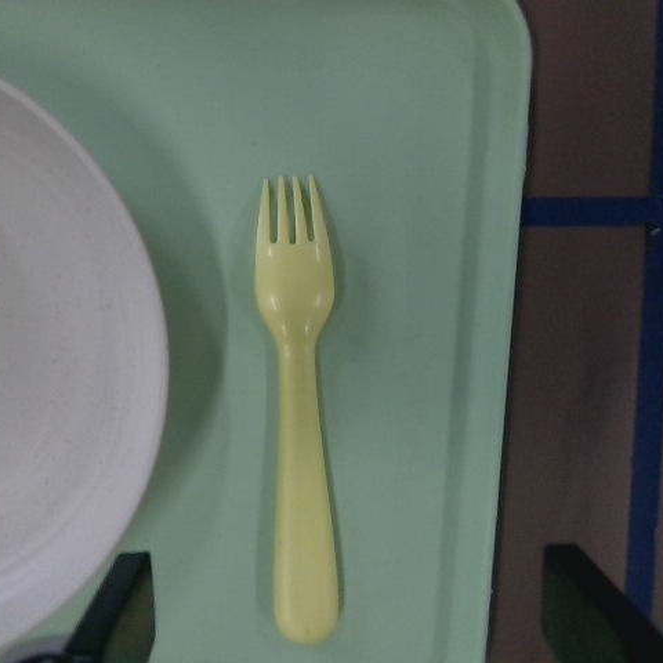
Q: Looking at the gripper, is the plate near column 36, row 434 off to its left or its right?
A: Left
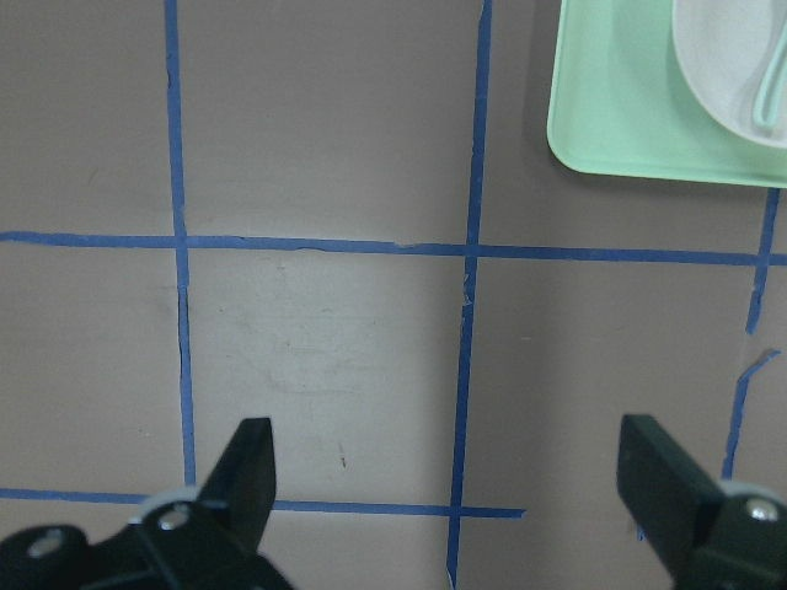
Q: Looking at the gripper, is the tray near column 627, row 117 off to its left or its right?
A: Right
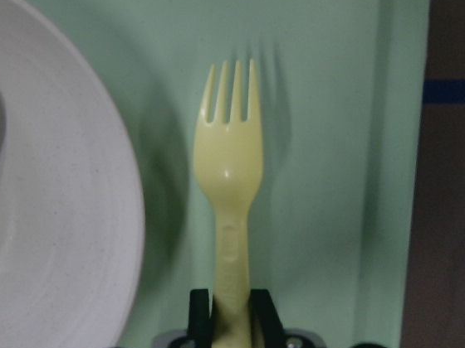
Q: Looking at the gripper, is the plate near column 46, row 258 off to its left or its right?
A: Left
